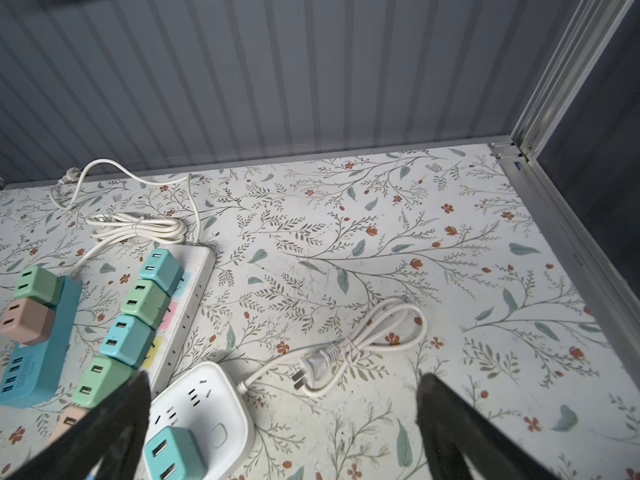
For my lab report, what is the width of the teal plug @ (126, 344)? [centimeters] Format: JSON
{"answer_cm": 4.5}
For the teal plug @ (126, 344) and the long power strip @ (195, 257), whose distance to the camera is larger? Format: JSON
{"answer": "long power strip"}
